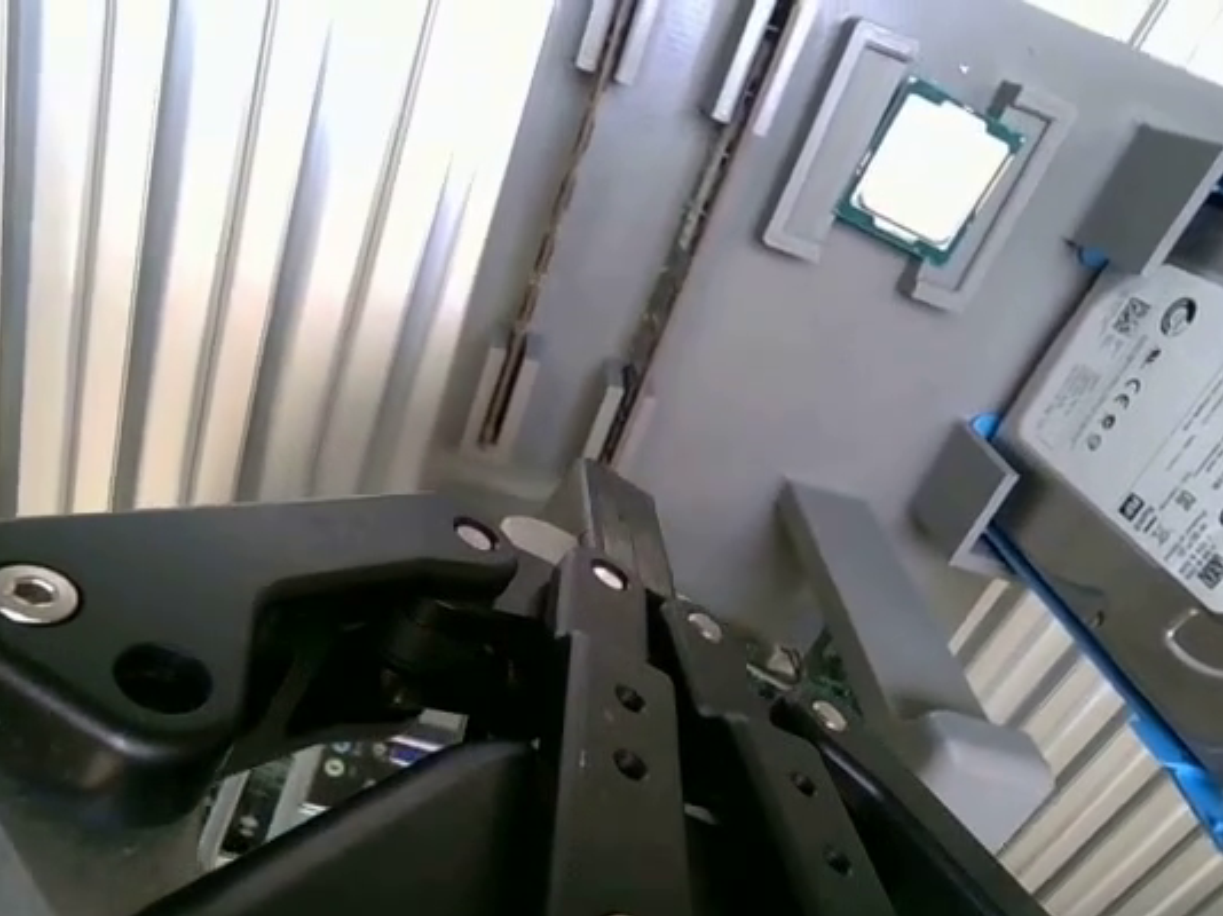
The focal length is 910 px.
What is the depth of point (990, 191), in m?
0.24
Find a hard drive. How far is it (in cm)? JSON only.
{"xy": [1150, 429], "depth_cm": 22.8}
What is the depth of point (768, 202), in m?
0.26
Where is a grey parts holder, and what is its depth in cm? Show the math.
Pixel: (876, 58)
Edges: (809, 129), (864, 152)
Size in pixels = sqrt((864 - 809)**2 + (152 - 129)**2) = 60 px
Actual size ~ 1.6 cm
Distance = focal length * actual size / size in pixels = 910 * 1.6 / 60 = 24.3 cm
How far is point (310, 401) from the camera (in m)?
0.29
